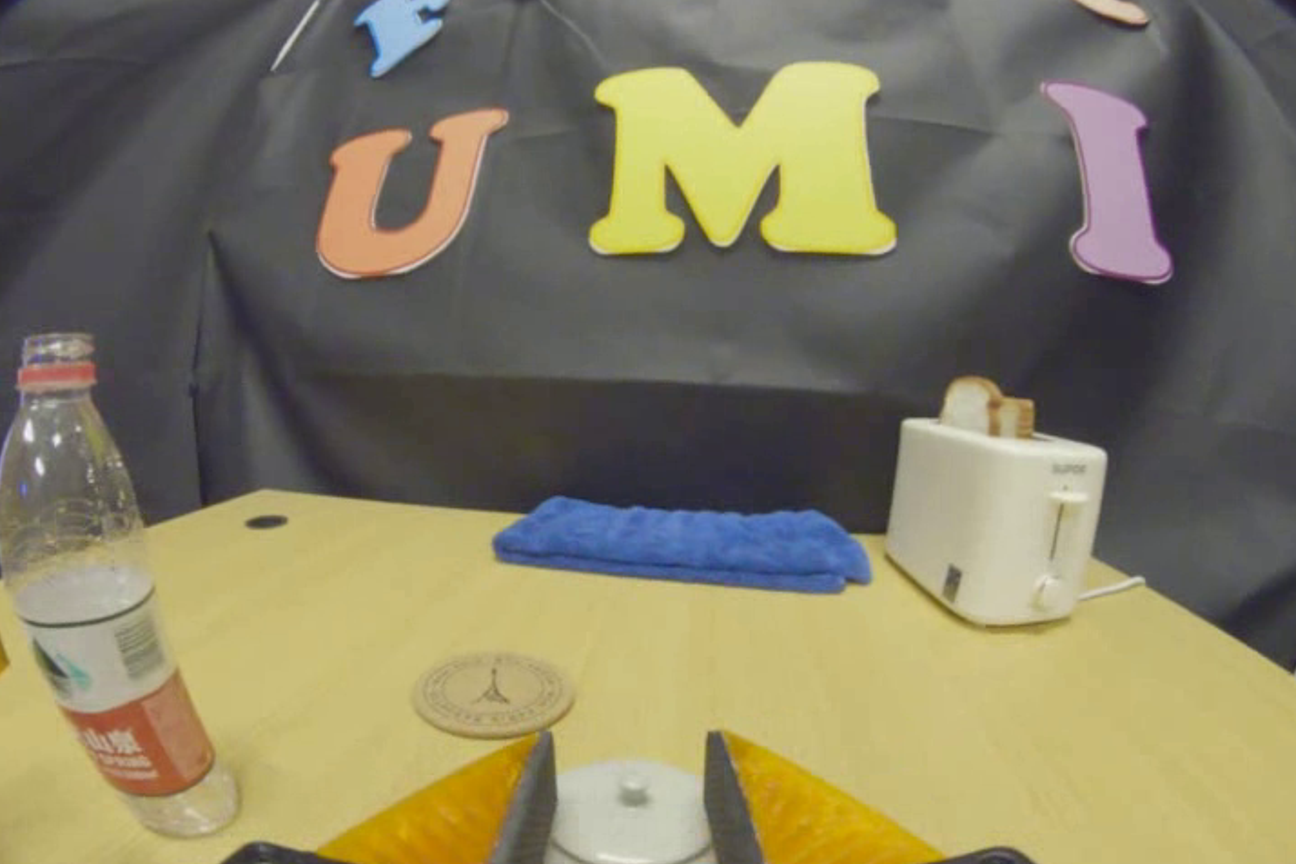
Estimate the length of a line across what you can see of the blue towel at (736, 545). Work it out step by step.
True size ≈ 36.8 cm
Opposite edges: (506, 528), (866, 555)
Size in the image = √((866 - 506)² + (555 - 528)²) = 361 px
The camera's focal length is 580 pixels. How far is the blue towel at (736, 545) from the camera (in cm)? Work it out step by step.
Depth = focal length × true size / size in the image = 580 × 36.8 / 361 = 59.1 cm
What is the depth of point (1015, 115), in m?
0.46
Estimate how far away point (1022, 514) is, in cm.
37.7
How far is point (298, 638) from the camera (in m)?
0.35
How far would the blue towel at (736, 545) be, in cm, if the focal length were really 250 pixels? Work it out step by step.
Depth = focal length × true size / size in the image = 250 × 36.8 / 361 = 25.5 cm
